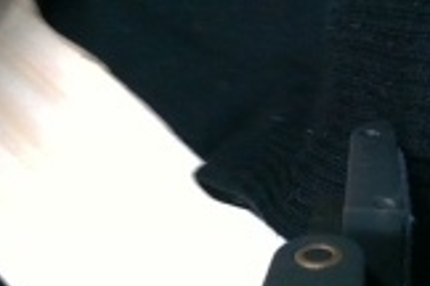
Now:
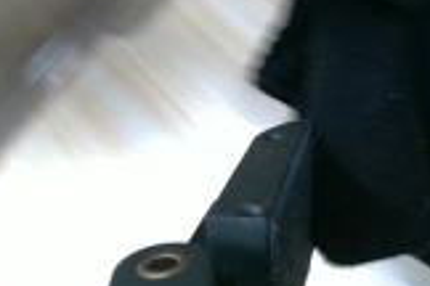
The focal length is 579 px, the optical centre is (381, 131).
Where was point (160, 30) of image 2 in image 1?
[15, 19]
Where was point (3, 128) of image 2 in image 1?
out of view
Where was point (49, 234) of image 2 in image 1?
out of view
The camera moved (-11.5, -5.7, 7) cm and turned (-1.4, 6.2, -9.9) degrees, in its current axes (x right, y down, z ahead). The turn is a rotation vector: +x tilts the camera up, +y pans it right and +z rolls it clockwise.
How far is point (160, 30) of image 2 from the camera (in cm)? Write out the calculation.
Match in image 1: (15, 19)
Lens distortion: small
Corrected for the turn = (15, 19) rotated by (1.4, -6.2, 9.9) degrees = (-53, -77)
Shift in x = -53 - 160 = -213 px
Pixels from centre = -53 - 381 = -434 px
Depth = (focal length × move right - pixels from centre × move ahead) / shift = (579 × (-11.5) - (-434) × 7) / (-213) = (-6658.5 - (-3038)) / (-213) = -3620.5 / (-213) = 17.0 cm
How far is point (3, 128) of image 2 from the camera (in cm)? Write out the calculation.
Match in image 1: out of view, so can't triangulate
Estimated depth ≈ 17.1 cm
